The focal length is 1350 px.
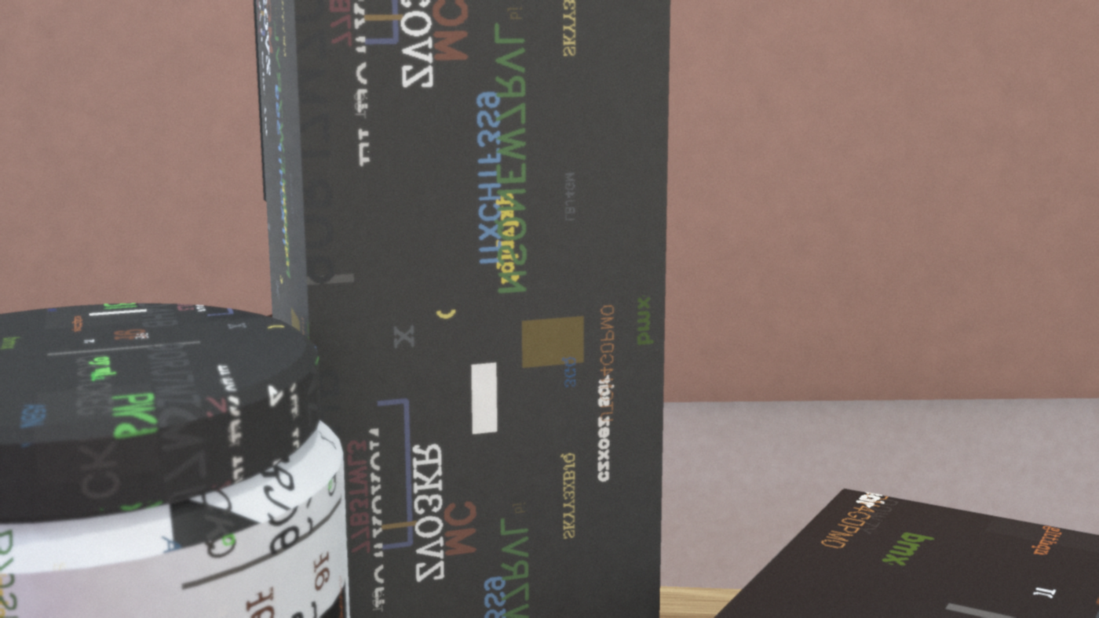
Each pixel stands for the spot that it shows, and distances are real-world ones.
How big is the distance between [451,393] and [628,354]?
38mm

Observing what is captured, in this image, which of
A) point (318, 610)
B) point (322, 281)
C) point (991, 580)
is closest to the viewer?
point (318, 610)

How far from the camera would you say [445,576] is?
27.6cm

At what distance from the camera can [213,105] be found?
8.630ft

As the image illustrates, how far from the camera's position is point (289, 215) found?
0.895 feet

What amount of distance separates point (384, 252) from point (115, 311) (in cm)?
5.3

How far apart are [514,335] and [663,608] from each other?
0.454 feet

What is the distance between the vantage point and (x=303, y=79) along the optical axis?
9.67 inches

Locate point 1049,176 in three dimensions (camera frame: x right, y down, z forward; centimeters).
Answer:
(99.9, -26.6, 270.1)

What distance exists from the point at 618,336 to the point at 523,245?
0.028m

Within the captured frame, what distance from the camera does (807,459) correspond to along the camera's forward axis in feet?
8.054

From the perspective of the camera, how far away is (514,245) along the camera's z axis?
0.265 meters

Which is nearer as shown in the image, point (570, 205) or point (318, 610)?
point (318, 610)

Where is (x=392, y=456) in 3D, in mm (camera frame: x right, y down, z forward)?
(-31, 29, 267)

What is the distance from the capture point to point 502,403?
272 mm

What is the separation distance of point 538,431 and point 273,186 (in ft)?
0.265

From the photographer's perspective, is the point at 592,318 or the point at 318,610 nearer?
the point at 318,610

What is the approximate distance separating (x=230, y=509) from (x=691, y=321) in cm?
256.9

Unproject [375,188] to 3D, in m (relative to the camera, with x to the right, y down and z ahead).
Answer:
(-0.033, -0.023, 0.254)

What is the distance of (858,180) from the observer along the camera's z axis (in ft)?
8.838

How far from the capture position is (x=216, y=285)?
271.3 centimetres

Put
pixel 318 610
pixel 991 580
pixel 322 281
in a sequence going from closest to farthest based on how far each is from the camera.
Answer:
1. pixel 318 610
2. pixel 322 281
3. pixel 991 580
